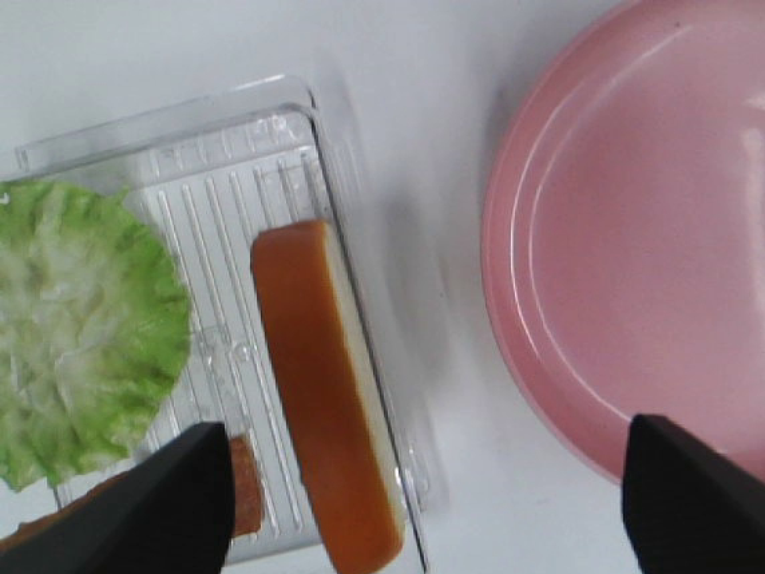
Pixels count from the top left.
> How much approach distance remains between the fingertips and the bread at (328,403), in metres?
0.037 metres
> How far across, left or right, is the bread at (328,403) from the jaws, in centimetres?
left 2.3 centimetres
